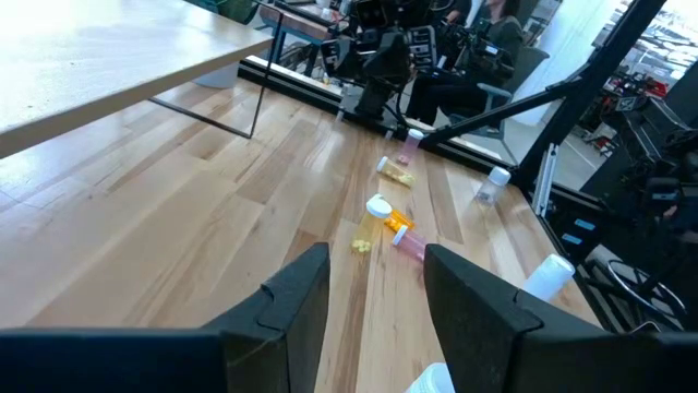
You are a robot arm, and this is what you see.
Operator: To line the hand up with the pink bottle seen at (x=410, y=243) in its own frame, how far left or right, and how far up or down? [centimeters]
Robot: It's 6.1 cm right and 14.3 cm down in the gripper's frame.
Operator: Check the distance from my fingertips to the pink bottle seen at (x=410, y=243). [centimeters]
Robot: Estimated at 33.0 cm.
